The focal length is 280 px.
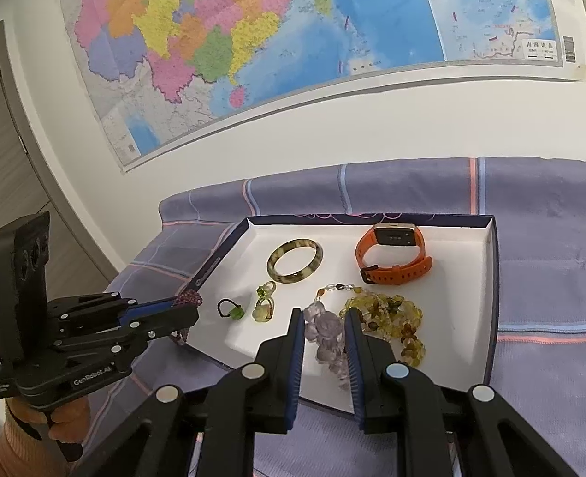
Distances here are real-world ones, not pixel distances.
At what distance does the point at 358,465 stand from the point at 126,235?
1.18m

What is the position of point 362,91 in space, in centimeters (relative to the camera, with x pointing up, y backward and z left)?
(17.0, -28.9, -7.6)

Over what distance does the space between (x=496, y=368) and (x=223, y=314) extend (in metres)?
0.26

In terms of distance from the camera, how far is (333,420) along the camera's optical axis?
0.17m

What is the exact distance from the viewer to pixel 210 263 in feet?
1.10

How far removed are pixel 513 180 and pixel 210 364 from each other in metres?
0.37

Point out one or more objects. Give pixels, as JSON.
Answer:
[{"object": "clear bracelet", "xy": [327, 341]}]

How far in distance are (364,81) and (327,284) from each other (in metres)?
0.23

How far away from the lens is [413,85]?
25.4 centimetres

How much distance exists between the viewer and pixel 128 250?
3.788ft

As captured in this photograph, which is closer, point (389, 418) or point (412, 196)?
point (389, 418)

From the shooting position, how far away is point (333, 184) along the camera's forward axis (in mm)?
368

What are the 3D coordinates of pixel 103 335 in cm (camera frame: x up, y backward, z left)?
(-6.0, -14.4, 12.3)

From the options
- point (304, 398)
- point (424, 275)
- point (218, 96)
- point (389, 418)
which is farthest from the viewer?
point (218, 96)

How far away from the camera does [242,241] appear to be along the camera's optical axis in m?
0.37

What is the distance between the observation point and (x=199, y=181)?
550mm

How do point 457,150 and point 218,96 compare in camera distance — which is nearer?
point 457,150

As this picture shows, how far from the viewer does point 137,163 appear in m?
0.63
